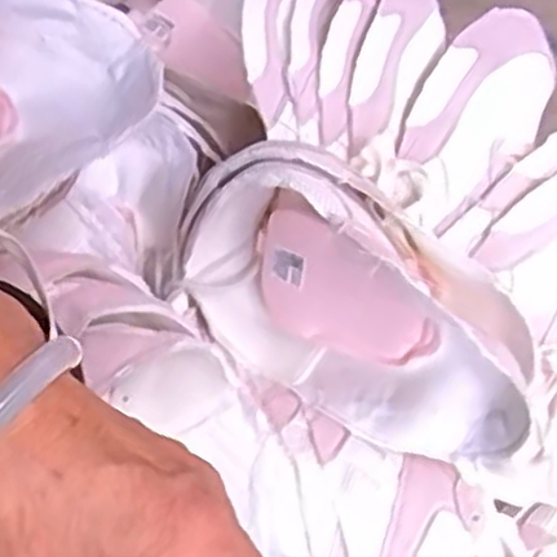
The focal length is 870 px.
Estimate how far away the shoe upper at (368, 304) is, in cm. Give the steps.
Endpoints: (205, 176), (501, 458)
Physical size ≈ 24.3 cm
Size in the image = √((501 − 205)² + (458 − 176)²) = 409 px
Distance = focal length × physical size / size in the image = 870 × 24.3 / 409 = 51.7 cm
